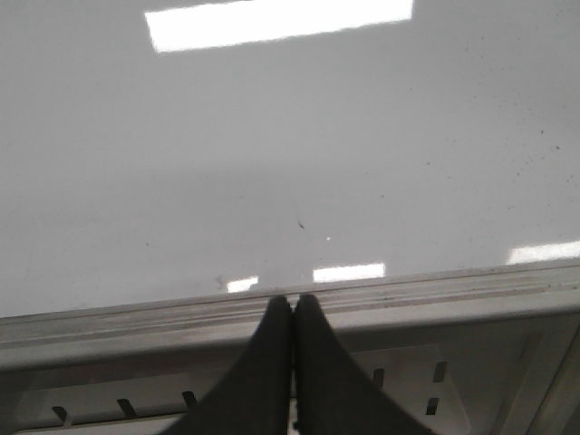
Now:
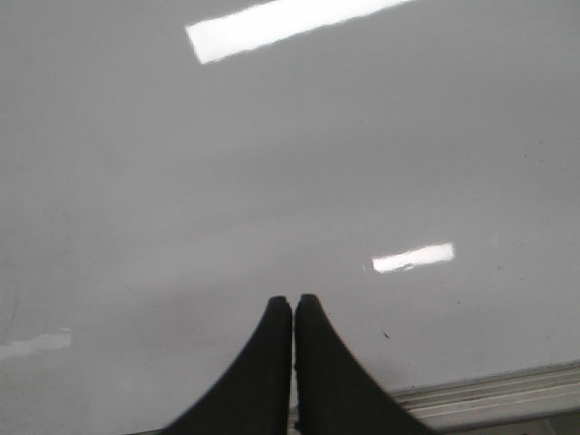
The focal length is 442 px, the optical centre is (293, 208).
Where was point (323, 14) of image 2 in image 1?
out of view
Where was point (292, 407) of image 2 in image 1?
on the gripper
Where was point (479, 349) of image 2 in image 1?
[399, 256]
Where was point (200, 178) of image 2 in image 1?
[111, 37]
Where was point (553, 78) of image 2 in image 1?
out of view
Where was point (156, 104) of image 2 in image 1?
out of view
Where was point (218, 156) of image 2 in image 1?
[136, 15]
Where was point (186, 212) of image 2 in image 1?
[88, 74]
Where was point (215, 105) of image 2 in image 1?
out of view
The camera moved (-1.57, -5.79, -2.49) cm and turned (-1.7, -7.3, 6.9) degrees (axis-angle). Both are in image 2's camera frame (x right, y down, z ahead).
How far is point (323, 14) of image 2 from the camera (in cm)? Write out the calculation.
Same point in image 1: out of view, so can't triangulate
Depth by eye ≈ 22.8 cm
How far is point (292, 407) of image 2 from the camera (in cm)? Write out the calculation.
Same point in image 1: it moves with the camera, so can't triangulate
Depth by eye ≈ 9.3 cm
